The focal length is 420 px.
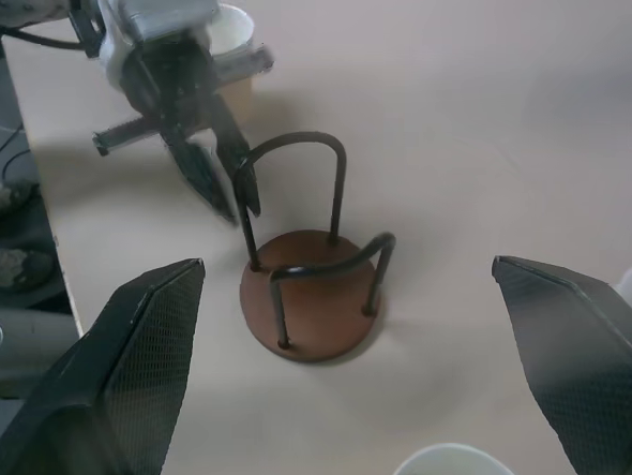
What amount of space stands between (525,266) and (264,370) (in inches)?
8.80

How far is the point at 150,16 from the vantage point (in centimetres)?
18.6

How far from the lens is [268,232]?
33.1cm

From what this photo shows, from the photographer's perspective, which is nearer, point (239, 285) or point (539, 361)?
point (539, 361)

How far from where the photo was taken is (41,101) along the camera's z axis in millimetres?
397

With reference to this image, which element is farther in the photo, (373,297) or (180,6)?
(373,297)

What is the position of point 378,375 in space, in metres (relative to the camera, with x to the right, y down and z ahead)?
(0.042, 0.092, 0.284)

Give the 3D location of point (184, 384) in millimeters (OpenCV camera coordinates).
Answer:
(-26, 29, 84)

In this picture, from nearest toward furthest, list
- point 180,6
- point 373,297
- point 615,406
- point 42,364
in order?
point 615,406, point 180,6, point 373,297, point 42,364

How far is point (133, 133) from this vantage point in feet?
0.77

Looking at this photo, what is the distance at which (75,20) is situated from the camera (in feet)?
0.80

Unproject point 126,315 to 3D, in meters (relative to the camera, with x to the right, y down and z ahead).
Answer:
(-0.031, 0.013, 0.069)

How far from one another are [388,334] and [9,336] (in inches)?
15.55

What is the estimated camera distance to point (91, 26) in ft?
0.77

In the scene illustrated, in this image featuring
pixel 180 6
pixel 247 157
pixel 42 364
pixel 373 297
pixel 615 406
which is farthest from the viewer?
pixel 42 364

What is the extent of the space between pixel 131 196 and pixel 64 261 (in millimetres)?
71

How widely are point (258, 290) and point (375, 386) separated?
104mm

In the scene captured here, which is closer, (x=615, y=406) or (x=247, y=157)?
(x=615, y=406)

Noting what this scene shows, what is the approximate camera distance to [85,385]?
2.26 inches

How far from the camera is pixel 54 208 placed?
0.34m

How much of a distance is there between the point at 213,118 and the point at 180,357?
0.19 meters

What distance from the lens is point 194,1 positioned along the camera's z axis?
19.0 centimetres

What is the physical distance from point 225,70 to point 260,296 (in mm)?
153
